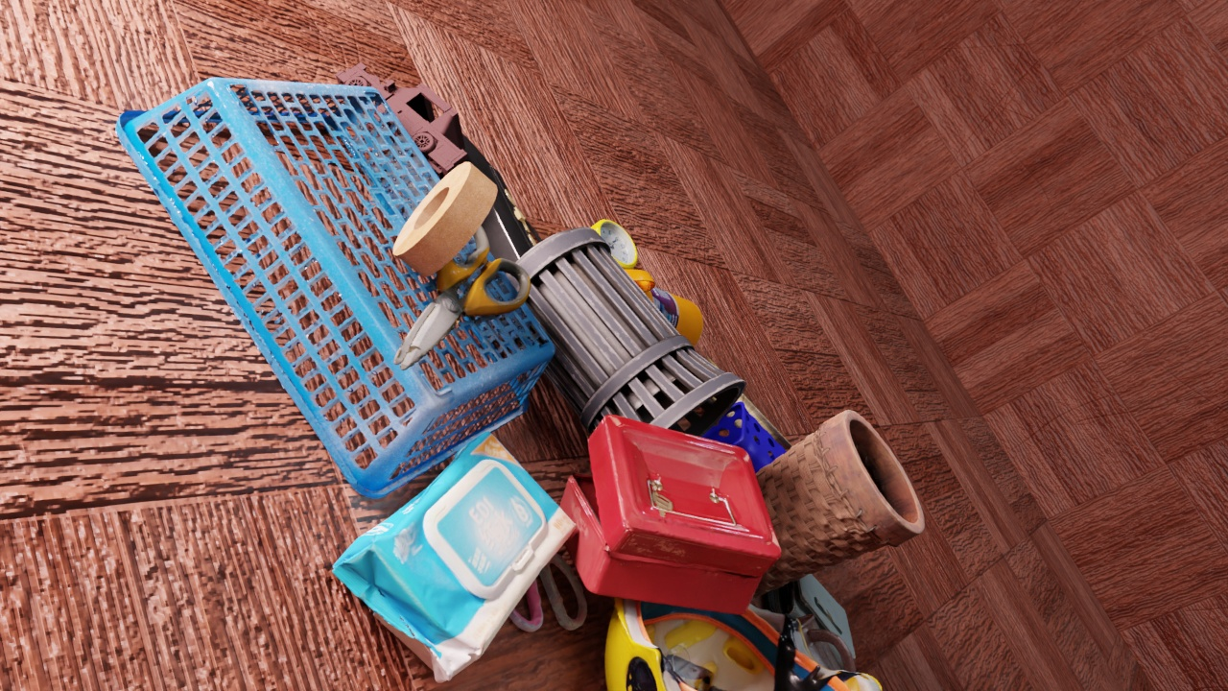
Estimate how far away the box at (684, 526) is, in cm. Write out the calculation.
Edges: (560, 505), (766, 506)
Real size across the line of sight ≈ 17.6 cm
Size in pixels = √((766 − 560)² + (506 − 505)²) = 206 px
Focal length ≈ 880 px
Distance = focal length × real size ÷ size in pixels = 880 × 17.6 ÷ 206 = 75.2 cm
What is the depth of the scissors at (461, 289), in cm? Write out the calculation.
Edges: (506, 259), (403, 369)
Real size across the line of sight ≈ 12.3 cm
Size in pixels = √((506 − 403)² + (369 − 259)²) = 151 px
Distance = focal length × real size ÷ size in pixels = 880 × 12.3 ÷ 151 = 71.7 cm
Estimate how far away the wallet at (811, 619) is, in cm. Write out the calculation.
Edges: (784, 585), (856, 669)
Real size across the line of sight ≈ 13.1 cm
Size in pixels = √((856 − 784)² + (669 − 585)²) = 111 px
Distance = focal length × real size ÷ size in pixels = 880 × 13.1 ÷ 111 = 103.9 cm
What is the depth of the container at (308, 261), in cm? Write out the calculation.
Edges: (208, 79), (460, 446)
Real size across the line of sight ≈ 38.3 cm
Size in pixels = √((460 − 208)² + (446 − 79)²) = 445 px
Distance = focal length × real size ÷ size in pixels = 880 × 38.3 ÷ 445 = 75.7 cm
